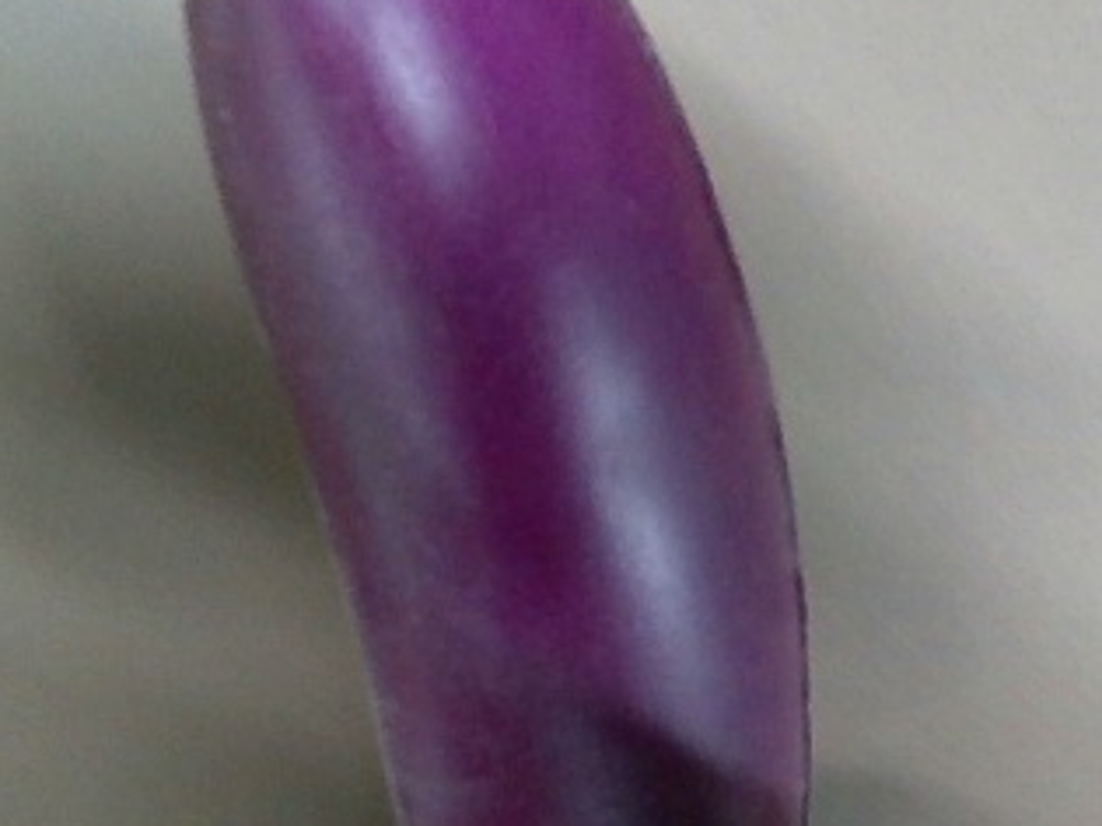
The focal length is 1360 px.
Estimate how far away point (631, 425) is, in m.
0.097
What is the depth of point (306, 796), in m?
0.156
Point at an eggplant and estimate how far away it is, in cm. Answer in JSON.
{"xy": [463, 183], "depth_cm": 8.8}
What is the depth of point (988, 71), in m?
0.148
